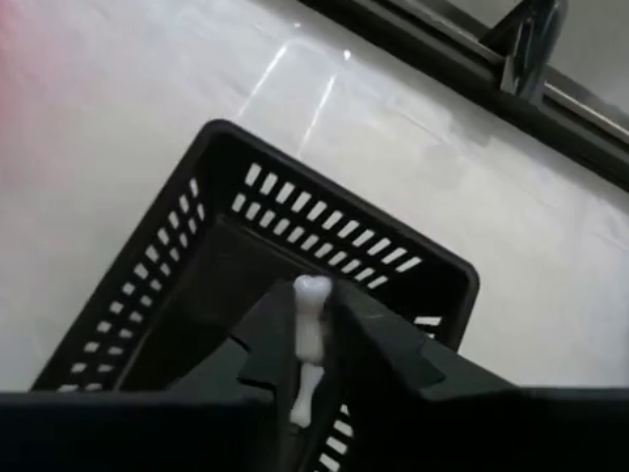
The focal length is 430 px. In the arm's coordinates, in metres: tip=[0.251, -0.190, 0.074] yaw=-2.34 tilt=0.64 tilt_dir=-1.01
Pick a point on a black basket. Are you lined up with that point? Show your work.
Black basket: at (258, 262)
Going straight down, the gripper lands at: (274, 324)
Gap right in the picture ≈ -0.007 m
Gap up in the picture ≈ 0.026 m
Picture right, in the arm's axes = (cos(yaw), sin(yaw)) = (cos(-2.34), sin(-2.34)) = (-0.696, -0.718)
Picture up, in the arm's axes = (-sin(yaw), cos(yaw)) = (0.718, -0.696)
Move = gap right * picture right + gap up * picture up = -0.007 * (-0.696, -0.718) + 0.026 * (0.718, -0.696) = (0.024, -0.013) m
Goal = tip + move = (0.251, -0.190) + (0.024, -0.013) = (0.275, -0.203) m
Length of the move = sqrt(0.024^2 + (-0.013)^2) = 0.027 m
Lined up (within 0.02 m)? 0.027 >= 0.02, so no
